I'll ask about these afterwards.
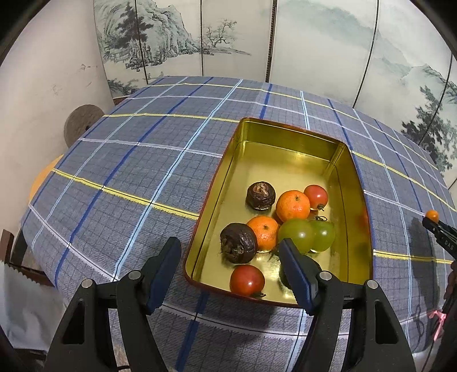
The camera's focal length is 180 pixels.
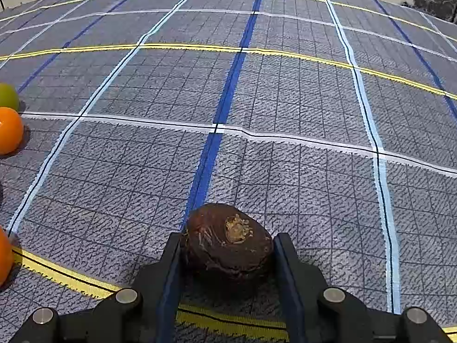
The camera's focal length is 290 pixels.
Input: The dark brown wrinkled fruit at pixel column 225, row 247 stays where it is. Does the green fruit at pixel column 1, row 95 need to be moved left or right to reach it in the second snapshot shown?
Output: right
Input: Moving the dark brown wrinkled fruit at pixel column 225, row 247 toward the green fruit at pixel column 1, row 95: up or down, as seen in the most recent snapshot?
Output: up
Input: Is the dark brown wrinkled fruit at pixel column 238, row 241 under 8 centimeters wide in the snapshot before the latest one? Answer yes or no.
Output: Yes.
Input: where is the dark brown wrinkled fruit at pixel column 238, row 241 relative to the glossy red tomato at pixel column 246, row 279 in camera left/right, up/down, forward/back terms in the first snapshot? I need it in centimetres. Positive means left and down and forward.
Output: 0.6, -3.3, 1.1
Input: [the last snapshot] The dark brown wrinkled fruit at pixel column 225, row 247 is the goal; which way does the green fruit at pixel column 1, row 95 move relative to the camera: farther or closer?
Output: closer
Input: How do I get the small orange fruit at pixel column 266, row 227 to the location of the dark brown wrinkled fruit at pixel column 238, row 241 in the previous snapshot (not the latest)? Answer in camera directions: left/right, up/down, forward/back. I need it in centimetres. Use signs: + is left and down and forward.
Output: 2.7, 0.9, -1.8
